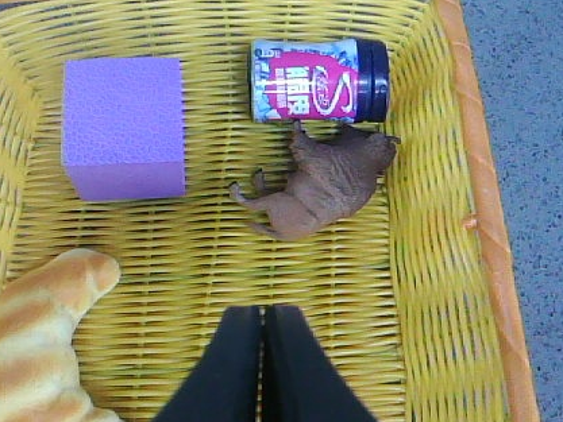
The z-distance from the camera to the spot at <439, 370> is 33.2 cm.
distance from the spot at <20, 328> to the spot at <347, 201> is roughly 17.8 cm
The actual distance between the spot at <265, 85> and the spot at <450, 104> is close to 10.2 cm.
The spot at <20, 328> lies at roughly 31.8 cm from the camera.
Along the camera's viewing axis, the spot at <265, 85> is 37.3 cm out.
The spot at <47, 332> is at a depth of 32.1 cm.
